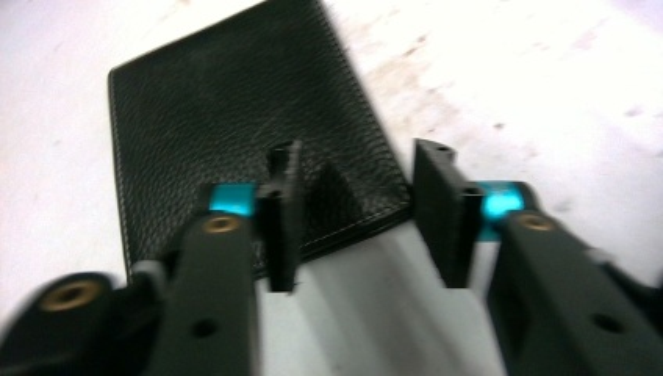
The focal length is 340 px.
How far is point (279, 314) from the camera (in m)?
0.11
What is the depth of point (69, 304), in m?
0.05
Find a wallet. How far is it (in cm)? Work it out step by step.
Pixel: (247, 88)
Edges: (119, 201), (365, 99)
Apparent size = sqrt((365 - 119)^2 + (201 - 99)^2) = 266 px
Real size: about 9.9 cm
Distance = focal length * real size / apparent size = 340 * 9.9 / 266 = 12.7 cm
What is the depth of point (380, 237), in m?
0.11
